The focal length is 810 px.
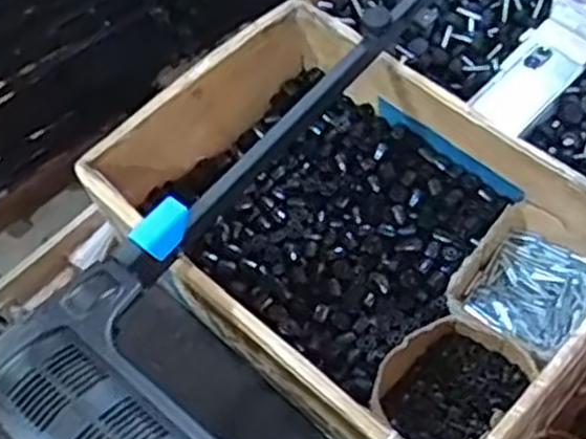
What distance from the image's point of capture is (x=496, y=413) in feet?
2.658

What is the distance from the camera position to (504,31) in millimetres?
1099

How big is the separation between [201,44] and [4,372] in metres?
1.245

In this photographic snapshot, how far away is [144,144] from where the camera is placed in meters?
0.930

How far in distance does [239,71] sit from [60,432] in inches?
20.19

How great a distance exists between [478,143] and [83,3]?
133.0cm

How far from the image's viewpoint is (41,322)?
718 millimetres

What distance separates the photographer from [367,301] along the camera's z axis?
930mm

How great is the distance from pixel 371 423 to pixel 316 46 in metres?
0.507

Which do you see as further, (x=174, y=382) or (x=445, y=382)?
(x=174, y=382)

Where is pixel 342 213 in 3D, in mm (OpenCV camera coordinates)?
(61, -8, 980)

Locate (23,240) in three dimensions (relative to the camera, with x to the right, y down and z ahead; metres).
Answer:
(-0.611, 0.046, 1.927)

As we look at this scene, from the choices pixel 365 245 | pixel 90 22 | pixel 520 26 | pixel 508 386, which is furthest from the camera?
pixel 90 22

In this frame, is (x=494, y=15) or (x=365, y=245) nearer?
(x=365, y=245)

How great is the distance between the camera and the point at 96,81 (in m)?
1.858

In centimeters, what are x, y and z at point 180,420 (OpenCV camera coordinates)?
(-8.2, 15.0, 62.2)

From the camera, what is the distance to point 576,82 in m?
1.000

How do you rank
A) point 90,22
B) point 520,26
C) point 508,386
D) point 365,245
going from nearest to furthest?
point 508,386 < point 365,245 < point 520,26 < point 90,22

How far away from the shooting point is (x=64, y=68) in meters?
1.809

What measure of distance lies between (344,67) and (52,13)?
4.079ft

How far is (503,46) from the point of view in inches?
42.35

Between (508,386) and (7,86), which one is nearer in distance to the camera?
(508,386)

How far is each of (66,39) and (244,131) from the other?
42.87 inches
